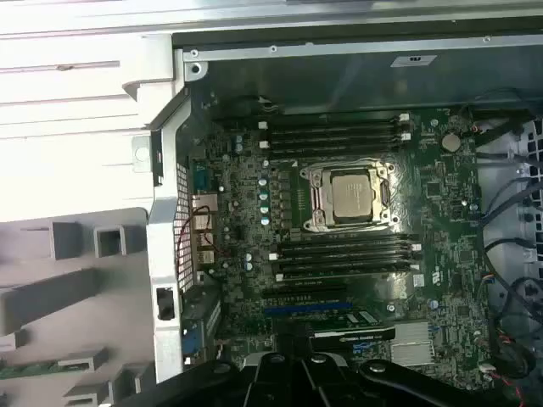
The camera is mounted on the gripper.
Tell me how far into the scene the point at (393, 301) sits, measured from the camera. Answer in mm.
357 mm.
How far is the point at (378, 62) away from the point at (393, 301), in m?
I'd say 0.243 m.
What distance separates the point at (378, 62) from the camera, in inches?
It's about 9.2 in away.
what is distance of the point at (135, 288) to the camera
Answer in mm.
Looks like 362 mm.
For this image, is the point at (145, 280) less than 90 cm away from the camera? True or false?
True.
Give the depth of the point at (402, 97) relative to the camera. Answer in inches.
I'd say 13.0 in.
